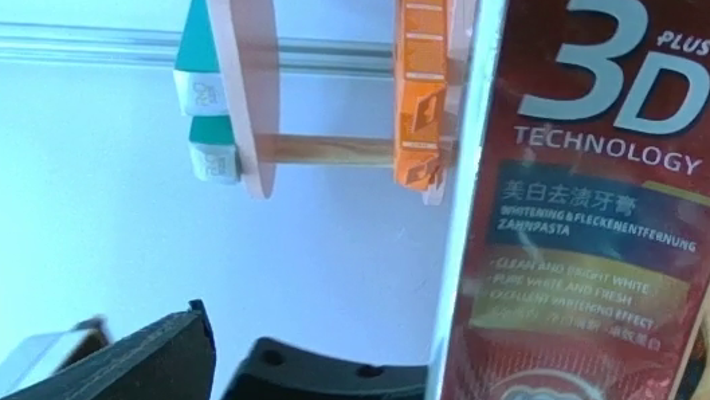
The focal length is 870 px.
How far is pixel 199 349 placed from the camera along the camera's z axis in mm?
148

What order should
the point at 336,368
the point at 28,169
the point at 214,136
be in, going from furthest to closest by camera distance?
the point at 28,169, the point at 214,136, the point at 336,368

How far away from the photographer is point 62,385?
0.115m

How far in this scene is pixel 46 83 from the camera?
1054mm

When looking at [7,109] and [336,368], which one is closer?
[336,368]

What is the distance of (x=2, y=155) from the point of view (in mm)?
1020

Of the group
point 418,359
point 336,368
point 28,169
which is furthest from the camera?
point 28,169

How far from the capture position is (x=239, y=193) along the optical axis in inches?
39.25

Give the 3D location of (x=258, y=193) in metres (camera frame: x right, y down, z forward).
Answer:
(-0.086, -0.005, 0.826)

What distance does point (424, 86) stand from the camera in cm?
63.7

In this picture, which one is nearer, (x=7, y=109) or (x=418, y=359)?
(x=418, y=359)

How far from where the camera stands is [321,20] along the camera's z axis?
101.8 centimetres

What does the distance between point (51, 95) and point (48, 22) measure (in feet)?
0.282

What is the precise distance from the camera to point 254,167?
2.550 feet

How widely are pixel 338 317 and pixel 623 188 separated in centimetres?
81.9

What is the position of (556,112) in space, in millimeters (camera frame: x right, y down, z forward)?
(31, -13, 131)

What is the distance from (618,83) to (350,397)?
0.170 m

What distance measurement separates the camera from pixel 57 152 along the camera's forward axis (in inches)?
40.17

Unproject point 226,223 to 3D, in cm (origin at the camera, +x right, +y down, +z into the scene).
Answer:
(-13.8, 2.7, 98.5)

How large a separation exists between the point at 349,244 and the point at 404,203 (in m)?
0.079

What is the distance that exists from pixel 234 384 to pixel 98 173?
771 millimetres

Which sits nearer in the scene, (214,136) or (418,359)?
(214,136)
